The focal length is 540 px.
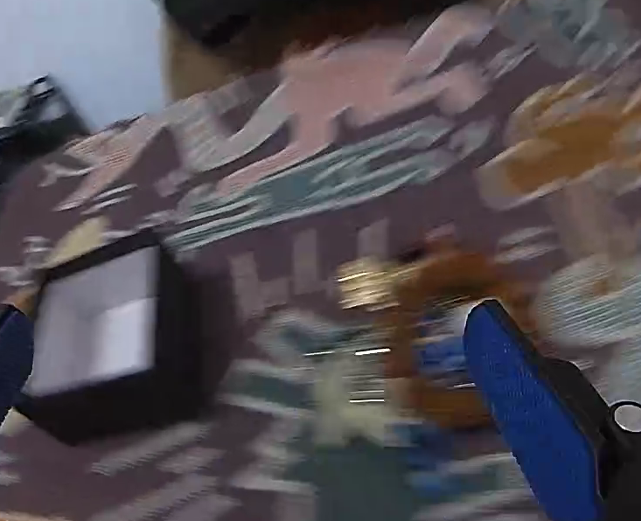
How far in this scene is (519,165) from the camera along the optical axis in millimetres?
352

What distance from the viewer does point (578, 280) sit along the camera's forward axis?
0.283m

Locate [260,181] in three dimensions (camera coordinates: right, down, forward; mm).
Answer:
(-50, -66, 445)

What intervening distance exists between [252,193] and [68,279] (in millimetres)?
164

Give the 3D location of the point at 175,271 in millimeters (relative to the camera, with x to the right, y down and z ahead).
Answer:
(-96, 9, 352)

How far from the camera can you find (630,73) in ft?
1.190

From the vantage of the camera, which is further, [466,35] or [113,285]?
[466,35]

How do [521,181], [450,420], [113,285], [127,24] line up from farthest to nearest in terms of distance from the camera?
[127,24] > [113,285] > [521,181] > [450,420]

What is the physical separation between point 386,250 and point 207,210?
17.0cm

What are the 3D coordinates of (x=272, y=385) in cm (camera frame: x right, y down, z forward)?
(-2.7, 7.5, 31.2)

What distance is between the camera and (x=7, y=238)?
1.725ft

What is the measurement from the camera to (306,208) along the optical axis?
0.402 meters

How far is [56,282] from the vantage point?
14.36 inches

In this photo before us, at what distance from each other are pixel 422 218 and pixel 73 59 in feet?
5.978

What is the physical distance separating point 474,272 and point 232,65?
50.3 centimetres

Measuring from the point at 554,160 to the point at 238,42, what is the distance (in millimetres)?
458

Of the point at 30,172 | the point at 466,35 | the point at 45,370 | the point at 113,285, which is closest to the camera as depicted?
the point at 45,370

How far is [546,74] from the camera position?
1.305 feet

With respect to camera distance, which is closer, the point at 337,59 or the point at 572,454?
the point at 572,454

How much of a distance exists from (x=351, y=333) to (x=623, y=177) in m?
0.203

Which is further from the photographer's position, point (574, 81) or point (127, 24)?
point (127, 24)

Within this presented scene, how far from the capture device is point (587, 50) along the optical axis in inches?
15.66

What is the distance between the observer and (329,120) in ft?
1.530
